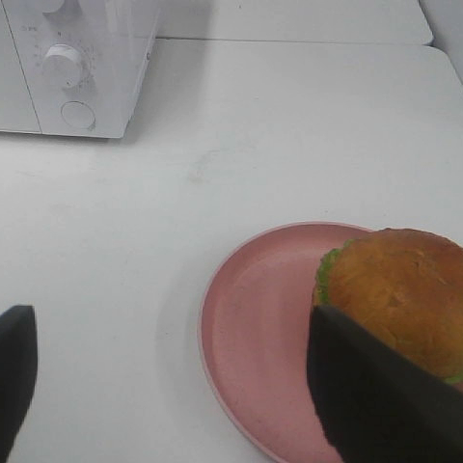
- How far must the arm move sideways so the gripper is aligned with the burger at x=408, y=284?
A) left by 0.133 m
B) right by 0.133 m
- B
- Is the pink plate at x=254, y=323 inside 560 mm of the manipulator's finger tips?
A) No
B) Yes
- B
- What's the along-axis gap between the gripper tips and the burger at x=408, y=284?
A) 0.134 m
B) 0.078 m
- A
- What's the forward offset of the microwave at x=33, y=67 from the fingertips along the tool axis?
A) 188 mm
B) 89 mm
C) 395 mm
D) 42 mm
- C
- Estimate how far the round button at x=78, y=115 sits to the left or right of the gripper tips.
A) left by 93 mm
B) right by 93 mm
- A
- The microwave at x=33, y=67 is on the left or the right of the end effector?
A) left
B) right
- A
